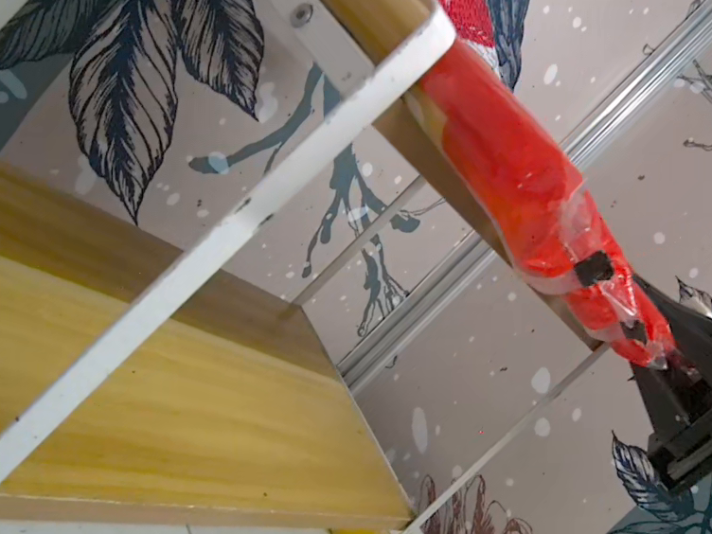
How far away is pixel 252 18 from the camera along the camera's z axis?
2.163 ft

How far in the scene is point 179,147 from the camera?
71.1cm

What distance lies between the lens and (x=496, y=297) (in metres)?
0.95

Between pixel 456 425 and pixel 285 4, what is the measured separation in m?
0.79

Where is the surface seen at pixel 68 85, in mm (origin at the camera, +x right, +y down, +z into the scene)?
(-242, -148, 632)

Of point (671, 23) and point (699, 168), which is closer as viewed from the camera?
point (699, 168)

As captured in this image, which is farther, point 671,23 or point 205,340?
point 671,23

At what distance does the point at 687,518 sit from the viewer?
699mm

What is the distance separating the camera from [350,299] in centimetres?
97.3

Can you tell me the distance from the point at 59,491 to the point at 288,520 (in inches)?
4.93

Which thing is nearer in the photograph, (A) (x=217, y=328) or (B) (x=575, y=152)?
(A) (x=217, y=328)

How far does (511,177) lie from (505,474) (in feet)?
2.52

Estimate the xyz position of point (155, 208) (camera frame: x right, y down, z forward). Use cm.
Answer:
(-20.3, -5.8, 74.6)

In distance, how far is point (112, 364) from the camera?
20.7 cm

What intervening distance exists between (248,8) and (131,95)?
13.4 cm

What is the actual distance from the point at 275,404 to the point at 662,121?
29.30 inches

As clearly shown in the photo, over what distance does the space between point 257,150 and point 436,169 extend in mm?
564

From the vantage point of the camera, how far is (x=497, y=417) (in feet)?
2.93

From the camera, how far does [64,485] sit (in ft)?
0.82

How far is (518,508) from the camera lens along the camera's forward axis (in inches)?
32.74

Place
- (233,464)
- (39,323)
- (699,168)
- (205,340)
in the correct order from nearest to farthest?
(39,323)
(233,464)
(205,340)
(699,168)

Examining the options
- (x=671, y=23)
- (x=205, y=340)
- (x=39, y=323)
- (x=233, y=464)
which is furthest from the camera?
(x=671, y=23)

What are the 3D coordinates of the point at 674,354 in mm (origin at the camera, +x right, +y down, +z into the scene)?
(173, 44, 318)
